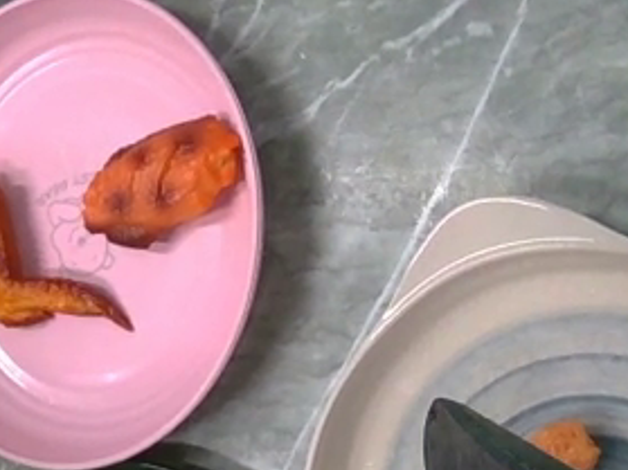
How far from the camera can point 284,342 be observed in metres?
0.340

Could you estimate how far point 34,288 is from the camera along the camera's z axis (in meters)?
0.371

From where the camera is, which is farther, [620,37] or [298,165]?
[298,165]

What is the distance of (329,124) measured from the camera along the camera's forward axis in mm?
338

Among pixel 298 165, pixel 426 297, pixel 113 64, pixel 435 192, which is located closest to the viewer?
pixel 426 297

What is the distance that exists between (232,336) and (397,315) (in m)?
0.062

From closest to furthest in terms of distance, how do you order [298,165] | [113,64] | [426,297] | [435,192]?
[426,297] < [435,192] < [298,165] < [113,64]

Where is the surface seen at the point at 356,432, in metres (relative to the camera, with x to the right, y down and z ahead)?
(0.015, 0.070, 0.311)

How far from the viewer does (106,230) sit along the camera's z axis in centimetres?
35.5

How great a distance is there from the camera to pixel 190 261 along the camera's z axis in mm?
354

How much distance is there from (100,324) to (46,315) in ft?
0.088

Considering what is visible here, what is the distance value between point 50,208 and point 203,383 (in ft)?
0.388

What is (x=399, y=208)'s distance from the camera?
1.067 feet

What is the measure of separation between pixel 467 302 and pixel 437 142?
2.36 inches

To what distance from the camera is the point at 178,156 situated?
0.337 meters

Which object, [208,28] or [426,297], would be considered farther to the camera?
[208,28]

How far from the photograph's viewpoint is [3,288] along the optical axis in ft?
1.226

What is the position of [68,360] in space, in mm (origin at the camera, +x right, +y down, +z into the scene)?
(-107, 55, 377)

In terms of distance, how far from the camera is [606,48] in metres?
0.301

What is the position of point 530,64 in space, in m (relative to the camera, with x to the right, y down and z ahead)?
(0.071, -0.056, 0.310)

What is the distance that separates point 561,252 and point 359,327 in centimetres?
8.2

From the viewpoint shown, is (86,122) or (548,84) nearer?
(548,84)

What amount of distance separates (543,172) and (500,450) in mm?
201
